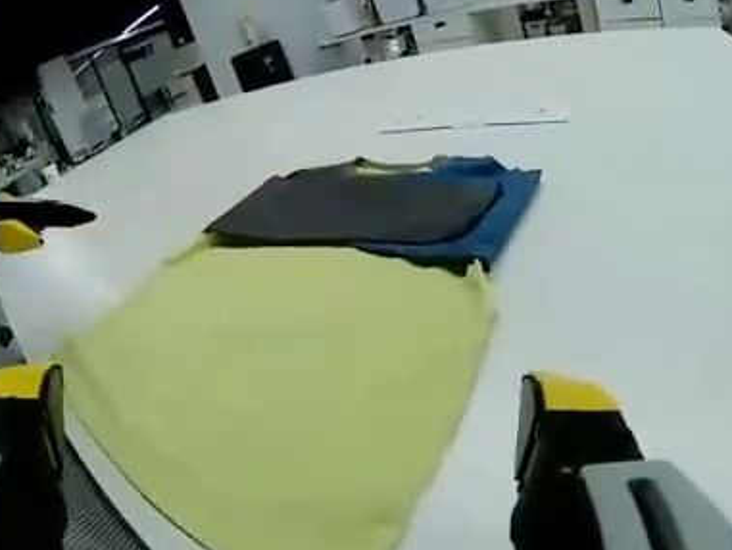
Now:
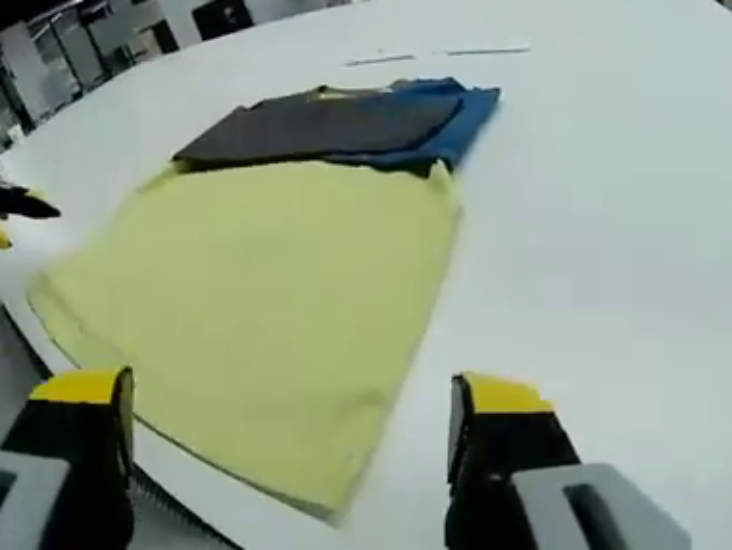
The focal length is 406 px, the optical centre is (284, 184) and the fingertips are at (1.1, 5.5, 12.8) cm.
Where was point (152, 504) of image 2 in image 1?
out of view
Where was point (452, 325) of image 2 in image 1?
[478, 441]
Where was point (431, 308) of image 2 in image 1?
[457, 423]
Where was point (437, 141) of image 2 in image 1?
[475, 235]
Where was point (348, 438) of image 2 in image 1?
out of view
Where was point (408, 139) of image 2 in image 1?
[445, 230]
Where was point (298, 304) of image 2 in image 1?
[323, 410]
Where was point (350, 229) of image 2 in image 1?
[381, 331]
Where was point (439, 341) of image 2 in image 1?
[462, 457]
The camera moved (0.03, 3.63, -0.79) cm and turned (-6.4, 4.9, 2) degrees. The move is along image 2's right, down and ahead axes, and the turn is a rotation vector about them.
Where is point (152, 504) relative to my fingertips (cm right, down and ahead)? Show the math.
Same point in image 1: out of view, so can't triangulate
Depth by eye ~ 14.2 cm
Right of the camera ~ -6.3 cm
Down from the camera ~ 15.4 cm
From the fingertips = (right, down, depth) - fingertips = (-6.3, 15.4, 14.2) - (1.1, 5.5, 12.8) = (-7.4, 9.9, 1.4) cm
Would closing now pinch that exact spot? no
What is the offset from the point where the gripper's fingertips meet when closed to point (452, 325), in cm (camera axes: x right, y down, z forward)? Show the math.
Same point in image 1: (478, 441)
Lens distortion: too large to triangulate
Depth by eye ~ 18.3 cm
Right of the camera ~ 8.5 cm
Down from the camera ~ 7.1 cm
From the fingertips = (right, down, depth) - fingertips = (8.5, 7.1, 18.3) - (1.1, 5.5, 12.8) = (7.4, 1.6, 5.5) cm
Would closing now pinch that exact spot? no
